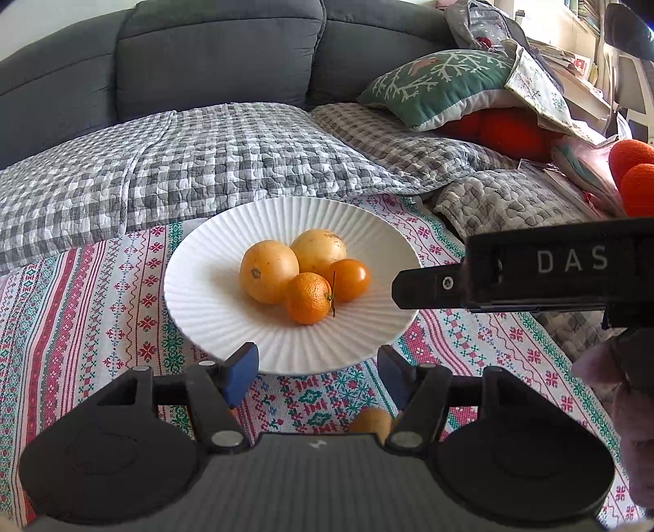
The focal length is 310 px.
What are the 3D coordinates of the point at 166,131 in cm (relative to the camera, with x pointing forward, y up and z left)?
(51.5, 30.2, 31.0)

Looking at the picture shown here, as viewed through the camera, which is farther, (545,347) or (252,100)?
(252,100)

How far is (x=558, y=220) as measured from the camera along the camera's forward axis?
11.20 inches

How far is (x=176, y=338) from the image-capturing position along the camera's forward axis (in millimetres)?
225

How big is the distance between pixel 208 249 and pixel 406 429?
0.25 meters

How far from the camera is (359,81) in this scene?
2.373 feet

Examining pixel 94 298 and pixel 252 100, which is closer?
pixel 94 298

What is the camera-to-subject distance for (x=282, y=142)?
0.42m

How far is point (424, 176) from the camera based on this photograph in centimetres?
39.1

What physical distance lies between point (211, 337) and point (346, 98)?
2.602 ft

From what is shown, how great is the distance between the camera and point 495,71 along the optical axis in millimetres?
385

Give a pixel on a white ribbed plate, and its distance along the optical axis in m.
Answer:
[204,295], 0.233 m

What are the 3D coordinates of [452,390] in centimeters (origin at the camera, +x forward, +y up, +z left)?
(8.6, -3.5, -4.3)

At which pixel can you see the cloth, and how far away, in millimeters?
(102,327), 219 millimeters

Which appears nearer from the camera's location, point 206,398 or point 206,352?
point 206,398

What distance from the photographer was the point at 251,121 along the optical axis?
549mm

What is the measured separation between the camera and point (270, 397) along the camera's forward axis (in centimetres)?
20.0

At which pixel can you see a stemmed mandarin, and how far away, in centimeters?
(307, 299), 21.8 centimeters

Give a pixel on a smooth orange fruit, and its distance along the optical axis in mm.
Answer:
(350, 279), 235 mm

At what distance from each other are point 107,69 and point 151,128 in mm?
362

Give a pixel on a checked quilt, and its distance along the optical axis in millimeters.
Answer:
(204, 164), 356 millimeters

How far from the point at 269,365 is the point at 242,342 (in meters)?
0.03
